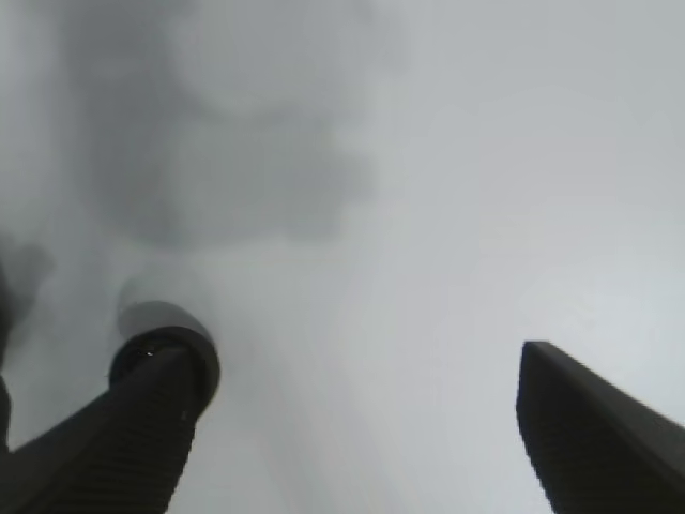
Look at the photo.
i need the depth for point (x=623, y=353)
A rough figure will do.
246 mm
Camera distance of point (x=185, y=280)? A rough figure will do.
269 mm
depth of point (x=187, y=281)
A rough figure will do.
269 mm
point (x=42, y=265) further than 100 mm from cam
yes
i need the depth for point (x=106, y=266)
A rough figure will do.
272 mm
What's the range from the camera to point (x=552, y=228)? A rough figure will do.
246 mm
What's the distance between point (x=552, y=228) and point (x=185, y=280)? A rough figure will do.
178 mm
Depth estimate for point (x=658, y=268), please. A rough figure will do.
242 mm
